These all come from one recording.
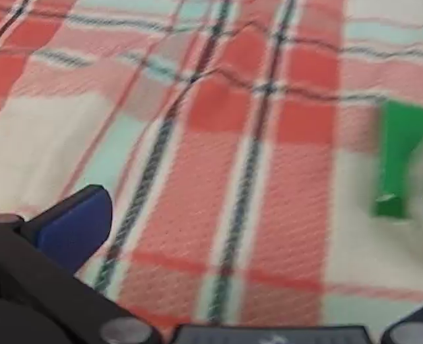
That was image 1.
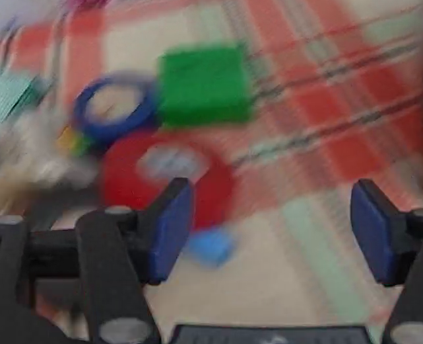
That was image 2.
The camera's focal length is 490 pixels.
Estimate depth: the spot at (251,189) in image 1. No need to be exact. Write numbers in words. twenty-three centimetres
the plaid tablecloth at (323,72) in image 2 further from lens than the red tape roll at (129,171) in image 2 yes
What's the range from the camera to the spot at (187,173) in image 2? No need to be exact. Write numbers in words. twenty-five centimetres
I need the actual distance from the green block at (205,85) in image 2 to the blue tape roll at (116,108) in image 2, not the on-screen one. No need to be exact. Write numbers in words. six centimetres
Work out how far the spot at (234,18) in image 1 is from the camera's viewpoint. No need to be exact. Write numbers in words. thirty-one centimetres
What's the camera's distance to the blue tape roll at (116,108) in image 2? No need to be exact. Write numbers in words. thirty centimetres
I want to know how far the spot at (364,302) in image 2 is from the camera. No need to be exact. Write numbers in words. twenty-two centimetres
